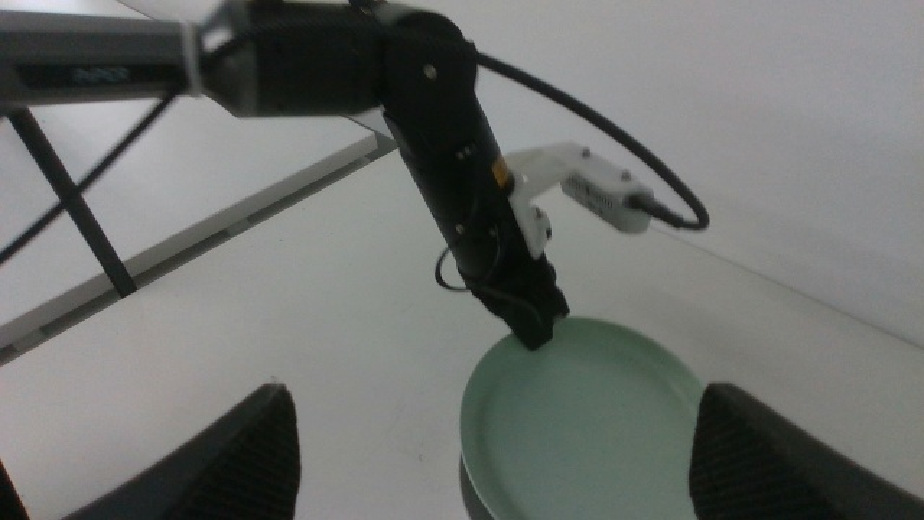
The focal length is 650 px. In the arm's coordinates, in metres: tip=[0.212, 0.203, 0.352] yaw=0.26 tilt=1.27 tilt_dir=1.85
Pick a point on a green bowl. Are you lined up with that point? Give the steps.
Green bowl: at (592, 412)
Spot straight below the gripper: below the picture
Offset right in the picture ≈ 0.068 m
Offset up in the picture ≈ 0.237 m
Picture right, in the arm's axes = (cos(yaw), sin(yaw)) = (cos(0.26), sin(0.26)) = (0.966, 0.257)
Picture up, in the arm's axes = (-sin(yaw), cos(yaw)) = (-0.257, 0.966)
Move = offset right × picture right + offset up × picture up = 0.068 × (0.966, 0.257) + 0.237 × (-0.257, 0.966) = (0.005, 0.246) m
Goal = tip + move = (0.212, 0.203) + (0.005, 0.246) = (0.217, 0.449) m
Length of the move = √(0.005² + 0.246²) = 0.246 m
Lined up (within 0.02 m)? 0.246 ≥ 0.02, so no
